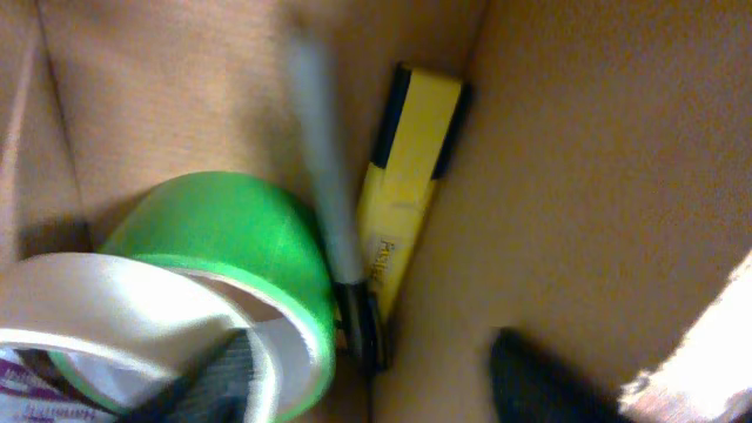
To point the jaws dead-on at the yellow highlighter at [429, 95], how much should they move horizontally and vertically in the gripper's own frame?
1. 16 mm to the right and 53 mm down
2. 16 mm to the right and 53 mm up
2.
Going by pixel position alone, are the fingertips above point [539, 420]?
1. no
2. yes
2.
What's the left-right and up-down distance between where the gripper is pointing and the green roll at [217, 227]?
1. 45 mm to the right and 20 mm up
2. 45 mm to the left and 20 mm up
2.
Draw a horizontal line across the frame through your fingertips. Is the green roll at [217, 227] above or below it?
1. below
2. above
2.
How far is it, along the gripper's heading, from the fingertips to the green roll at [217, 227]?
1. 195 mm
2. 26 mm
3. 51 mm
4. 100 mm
2.
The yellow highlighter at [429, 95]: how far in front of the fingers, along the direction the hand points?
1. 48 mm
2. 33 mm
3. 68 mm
1.
